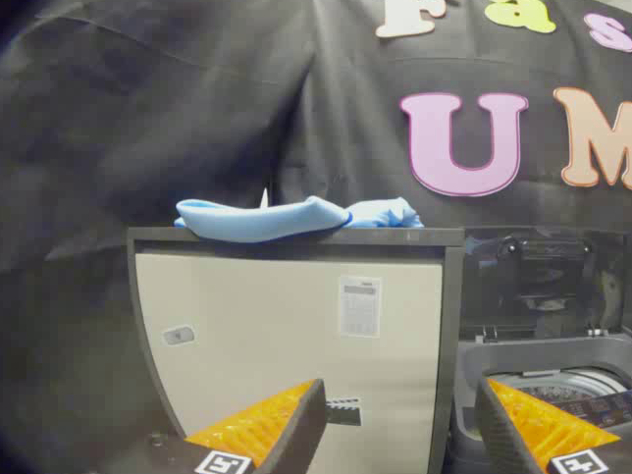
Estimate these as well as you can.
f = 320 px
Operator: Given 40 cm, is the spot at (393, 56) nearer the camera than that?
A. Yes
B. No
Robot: B
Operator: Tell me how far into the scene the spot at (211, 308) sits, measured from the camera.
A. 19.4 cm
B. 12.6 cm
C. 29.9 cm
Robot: C
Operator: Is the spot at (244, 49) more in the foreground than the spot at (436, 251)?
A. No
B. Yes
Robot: A
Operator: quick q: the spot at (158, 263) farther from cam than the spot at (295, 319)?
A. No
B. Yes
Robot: B
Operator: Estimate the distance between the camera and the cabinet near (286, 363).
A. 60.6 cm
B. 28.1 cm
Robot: B
